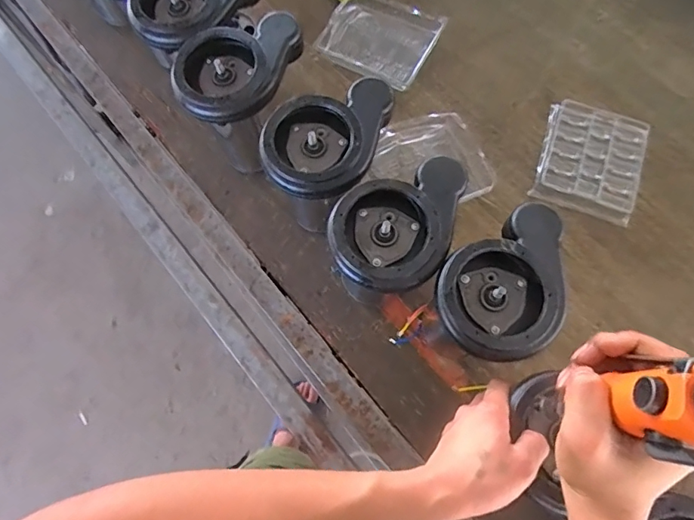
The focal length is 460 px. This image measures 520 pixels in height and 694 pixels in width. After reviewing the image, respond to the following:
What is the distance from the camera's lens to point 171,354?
4.563 feet

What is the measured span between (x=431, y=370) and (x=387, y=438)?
10.3 cm

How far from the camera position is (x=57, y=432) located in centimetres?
141.3

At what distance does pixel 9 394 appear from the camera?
141.8cm

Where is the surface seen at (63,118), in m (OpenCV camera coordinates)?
(-0.459, -0.229, 0.742)

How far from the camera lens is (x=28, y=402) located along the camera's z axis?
142.3 centimetres

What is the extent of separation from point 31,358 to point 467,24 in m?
1.501

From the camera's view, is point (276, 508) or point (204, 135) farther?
point (204, 135)

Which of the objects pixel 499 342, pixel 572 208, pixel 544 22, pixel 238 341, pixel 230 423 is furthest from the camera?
pixel 230 423

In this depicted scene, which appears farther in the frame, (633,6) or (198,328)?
(198,328)

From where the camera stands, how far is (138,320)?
1.433 m

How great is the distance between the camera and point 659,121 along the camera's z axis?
0.748 metres

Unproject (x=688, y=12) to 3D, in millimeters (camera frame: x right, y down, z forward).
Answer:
(621, -451, 845)

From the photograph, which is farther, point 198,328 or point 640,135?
point 198,328

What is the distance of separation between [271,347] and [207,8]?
38.63 inches

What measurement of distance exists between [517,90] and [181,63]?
1.692ft

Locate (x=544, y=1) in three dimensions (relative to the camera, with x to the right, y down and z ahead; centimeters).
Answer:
(35.5, -46.7, 83.4)

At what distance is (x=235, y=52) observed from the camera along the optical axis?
0.580m

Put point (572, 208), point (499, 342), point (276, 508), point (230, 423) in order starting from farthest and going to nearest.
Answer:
point (230, 423) → point (572, 208) → point (499, 342) → point (276, 508)

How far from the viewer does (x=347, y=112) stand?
1.724 feet

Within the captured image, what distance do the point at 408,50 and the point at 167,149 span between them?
0.434m

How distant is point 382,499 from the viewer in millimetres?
327

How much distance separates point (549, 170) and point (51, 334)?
1.467m
